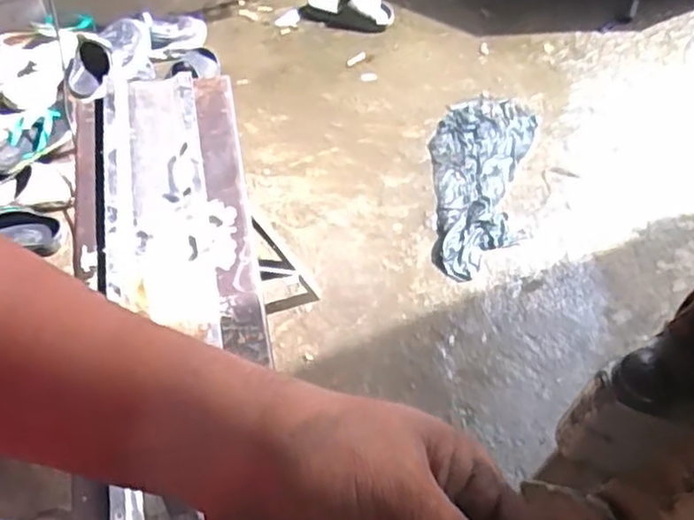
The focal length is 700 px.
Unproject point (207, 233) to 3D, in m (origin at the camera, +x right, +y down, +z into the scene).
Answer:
(-0.216, -0.042, 1.091)

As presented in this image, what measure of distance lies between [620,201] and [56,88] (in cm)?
144.3

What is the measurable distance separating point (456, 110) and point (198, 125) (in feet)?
3.191

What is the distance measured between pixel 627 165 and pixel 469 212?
1.559 ft

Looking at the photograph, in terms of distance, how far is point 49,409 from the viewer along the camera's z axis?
31.0cm

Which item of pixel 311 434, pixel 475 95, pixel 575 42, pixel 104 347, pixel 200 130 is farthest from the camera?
pixel 575 42

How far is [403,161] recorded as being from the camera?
1.855 m

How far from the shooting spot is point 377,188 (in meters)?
1.785

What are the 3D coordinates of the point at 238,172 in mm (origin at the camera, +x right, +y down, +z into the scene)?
(-176, -142, 1144)

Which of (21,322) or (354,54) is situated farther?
(354,54)

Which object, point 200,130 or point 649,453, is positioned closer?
point 649,453

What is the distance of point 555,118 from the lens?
199.3 cm

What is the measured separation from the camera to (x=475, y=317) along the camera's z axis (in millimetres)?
1593

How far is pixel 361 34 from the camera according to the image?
2.175 m

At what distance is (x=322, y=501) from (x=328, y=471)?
0.011 metres

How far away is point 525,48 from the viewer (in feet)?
7.241

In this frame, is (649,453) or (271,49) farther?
(271,49)

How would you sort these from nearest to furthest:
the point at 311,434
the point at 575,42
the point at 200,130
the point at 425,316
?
the point at 311,434
the point at 200,130
the point at 425,316
the point at 575,42

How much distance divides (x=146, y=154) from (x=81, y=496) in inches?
21.47

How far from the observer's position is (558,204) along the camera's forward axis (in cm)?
179.4

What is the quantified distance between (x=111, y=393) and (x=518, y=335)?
135.9cm

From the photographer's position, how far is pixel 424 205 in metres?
1.754

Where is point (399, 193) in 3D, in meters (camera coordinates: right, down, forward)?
(0.133, -0.169, 1.776)
